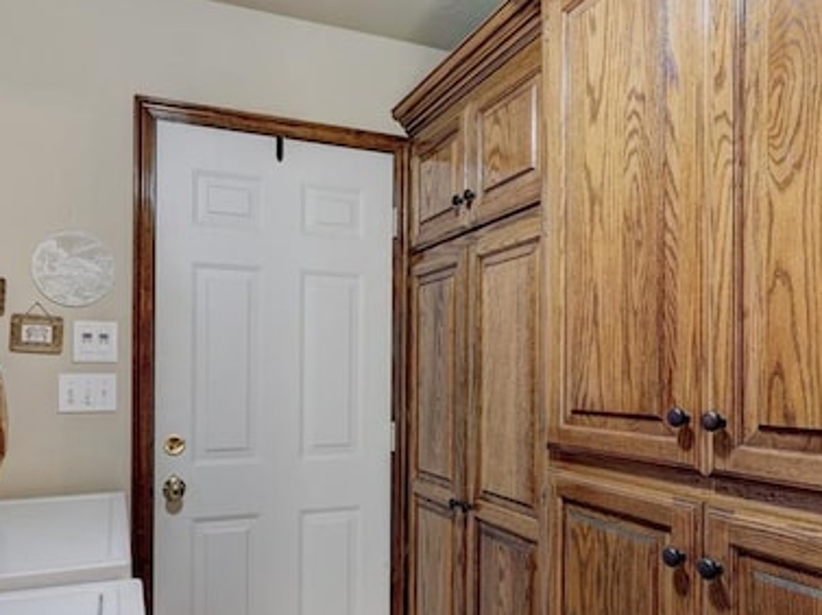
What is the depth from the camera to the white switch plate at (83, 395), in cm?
190.5
